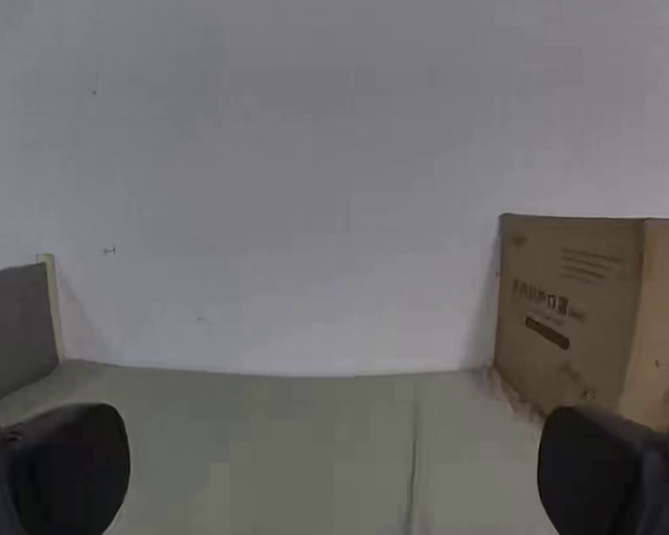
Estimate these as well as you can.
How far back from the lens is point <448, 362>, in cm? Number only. 111.4
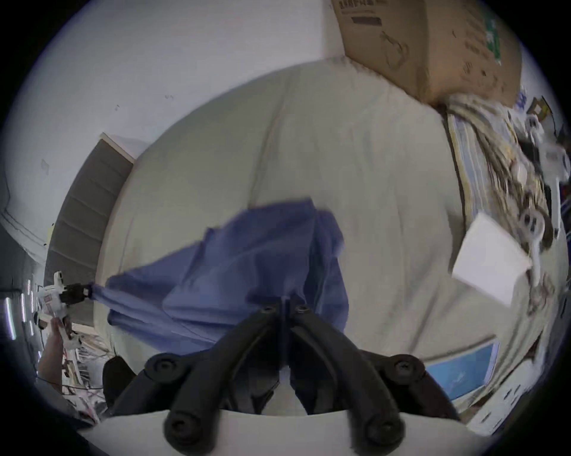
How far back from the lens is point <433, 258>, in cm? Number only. 15.3
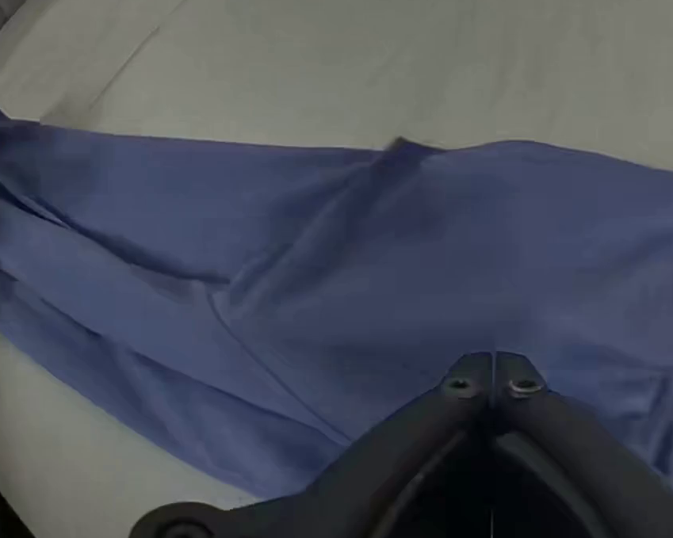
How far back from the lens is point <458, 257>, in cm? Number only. 22.6
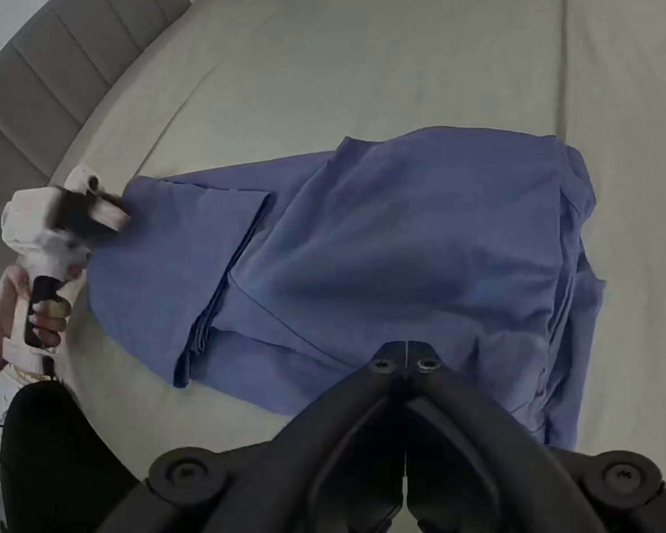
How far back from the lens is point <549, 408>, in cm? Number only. 13.2
